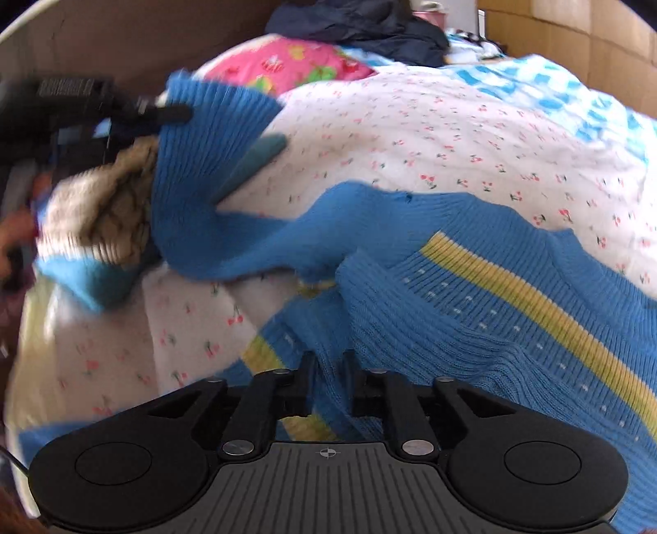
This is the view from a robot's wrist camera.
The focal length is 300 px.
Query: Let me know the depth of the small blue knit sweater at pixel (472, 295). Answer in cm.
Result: 18.9
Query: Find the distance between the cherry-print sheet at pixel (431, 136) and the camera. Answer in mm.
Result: 345
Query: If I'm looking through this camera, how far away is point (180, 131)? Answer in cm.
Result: 17.9
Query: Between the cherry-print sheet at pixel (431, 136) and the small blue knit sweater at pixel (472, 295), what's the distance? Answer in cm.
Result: 25.4
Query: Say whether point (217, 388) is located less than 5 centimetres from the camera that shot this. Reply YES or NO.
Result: NO
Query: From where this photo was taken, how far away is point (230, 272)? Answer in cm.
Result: 22.8
